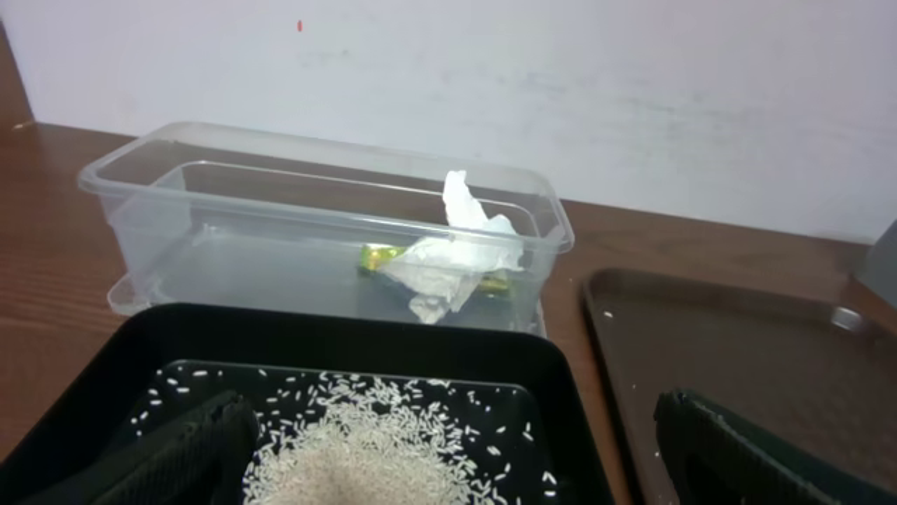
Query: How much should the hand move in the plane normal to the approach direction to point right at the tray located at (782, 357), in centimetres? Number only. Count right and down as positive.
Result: (+28.9, +18.2)
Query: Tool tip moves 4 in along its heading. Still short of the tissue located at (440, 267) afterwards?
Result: yes
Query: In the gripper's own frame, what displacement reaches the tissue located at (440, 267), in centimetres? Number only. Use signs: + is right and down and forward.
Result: (-0.7, +7.1, +20.1)
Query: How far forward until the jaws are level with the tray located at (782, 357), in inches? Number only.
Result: 9.6
